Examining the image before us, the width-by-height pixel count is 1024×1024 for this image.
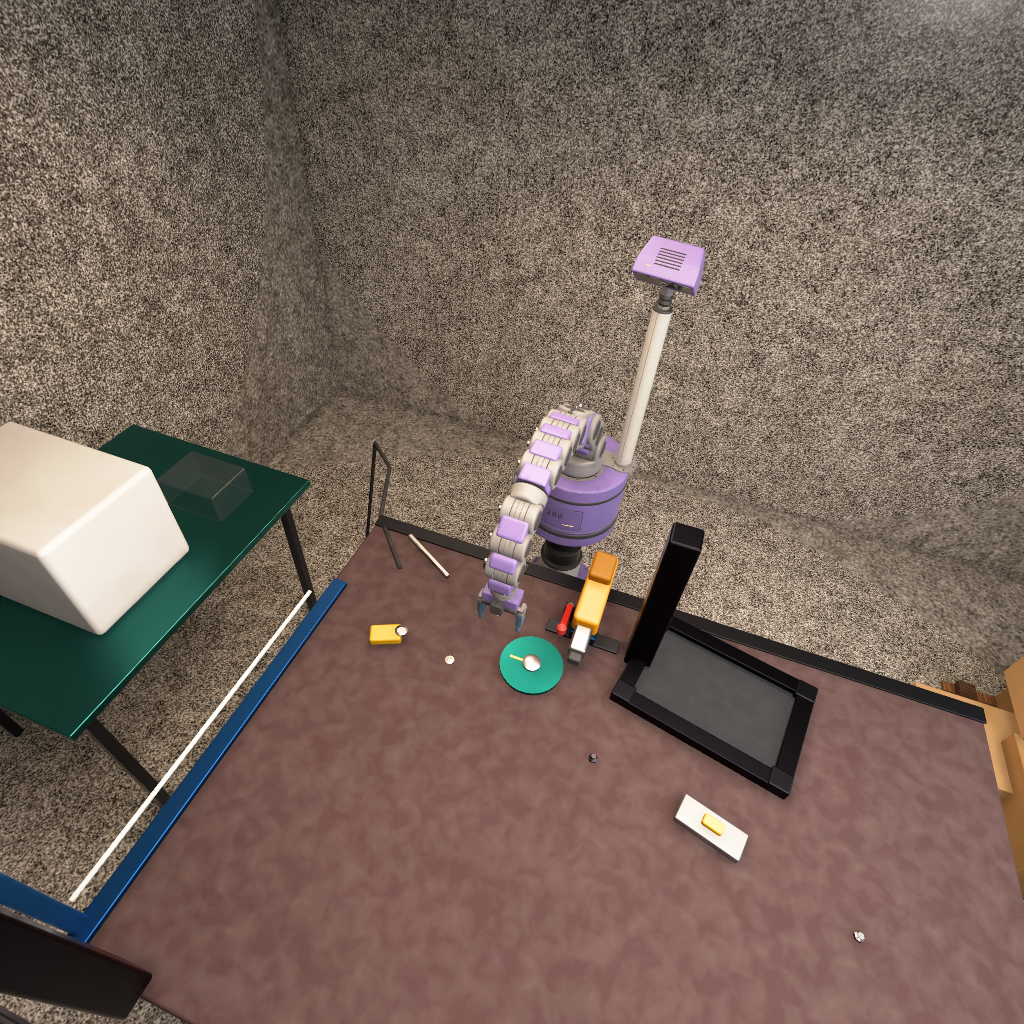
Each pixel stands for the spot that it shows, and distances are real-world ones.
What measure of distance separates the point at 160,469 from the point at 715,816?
87.51 inches

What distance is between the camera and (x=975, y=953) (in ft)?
4.124

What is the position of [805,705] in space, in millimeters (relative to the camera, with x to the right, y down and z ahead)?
(797, 525, 1603)

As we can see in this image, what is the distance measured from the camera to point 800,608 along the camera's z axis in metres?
2.952

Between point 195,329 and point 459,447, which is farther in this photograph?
point 459,447

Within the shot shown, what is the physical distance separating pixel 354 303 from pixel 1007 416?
11.124ft

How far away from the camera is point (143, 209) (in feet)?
7.500

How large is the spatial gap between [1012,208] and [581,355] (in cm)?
182.4

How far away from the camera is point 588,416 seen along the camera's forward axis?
1.610 metres

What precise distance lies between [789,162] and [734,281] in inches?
19.55

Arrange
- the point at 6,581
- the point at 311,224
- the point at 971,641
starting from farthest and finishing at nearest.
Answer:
the point at 311,224, the point at 971,641, the point at 6,581

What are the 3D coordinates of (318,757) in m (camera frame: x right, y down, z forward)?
(-0.477, 0.605, 1.455)

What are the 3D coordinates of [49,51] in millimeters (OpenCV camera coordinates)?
(-1441, -1435, 1839)

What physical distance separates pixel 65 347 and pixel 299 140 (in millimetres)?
1610

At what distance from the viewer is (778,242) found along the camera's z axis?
2539 millimetres

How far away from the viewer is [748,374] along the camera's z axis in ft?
9.736

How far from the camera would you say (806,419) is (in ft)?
9.901

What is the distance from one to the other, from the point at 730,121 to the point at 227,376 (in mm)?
2529

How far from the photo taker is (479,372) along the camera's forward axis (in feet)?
11.576

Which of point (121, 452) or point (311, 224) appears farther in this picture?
point (311, 224)

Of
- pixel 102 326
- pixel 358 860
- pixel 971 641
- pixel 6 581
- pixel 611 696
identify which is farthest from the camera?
pixel 971 641

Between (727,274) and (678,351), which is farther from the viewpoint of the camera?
(678,351)

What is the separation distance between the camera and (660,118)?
2.394 meters
